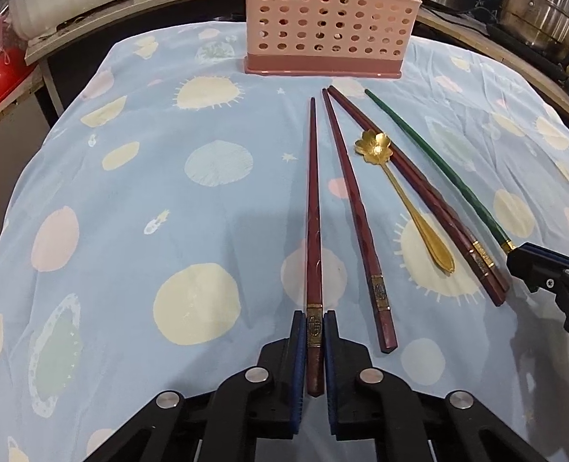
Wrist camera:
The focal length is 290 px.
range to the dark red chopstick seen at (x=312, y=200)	6.9 inches
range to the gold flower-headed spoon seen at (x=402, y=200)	7.2 inches
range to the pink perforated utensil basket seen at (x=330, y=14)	8.9 inches
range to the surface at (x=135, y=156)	7.7 inches
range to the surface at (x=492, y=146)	9.1 inches
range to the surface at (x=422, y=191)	7.2 inches
